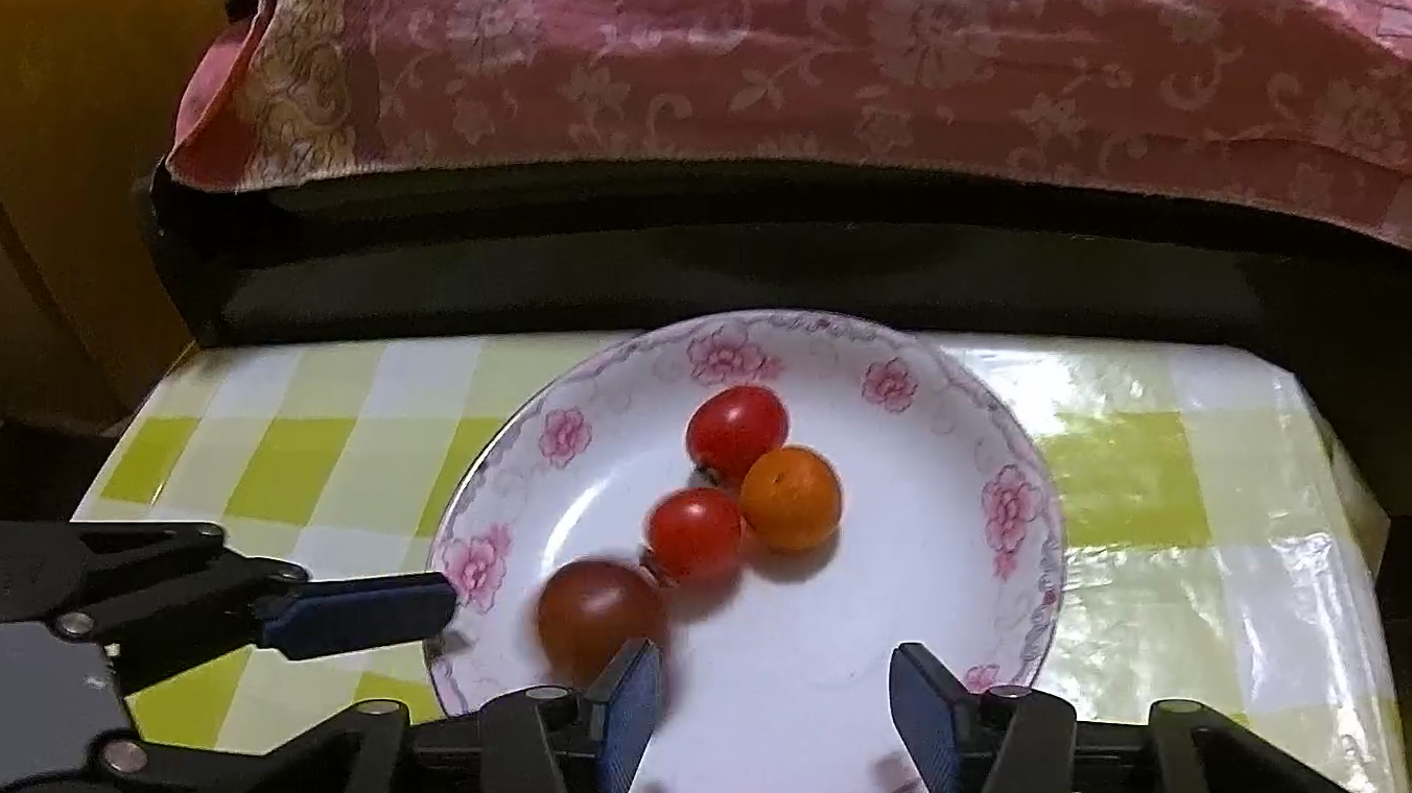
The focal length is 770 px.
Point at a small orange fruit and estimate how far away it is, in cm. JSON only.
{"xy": [793, 491], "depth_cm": 22.3}
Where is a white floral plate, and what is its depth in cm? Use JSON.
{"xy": [775, 750], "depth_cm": 19.6}
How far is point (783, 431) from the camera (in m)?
0.245
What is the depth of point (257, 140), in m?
0.284
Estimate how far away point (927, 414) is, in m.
0.244
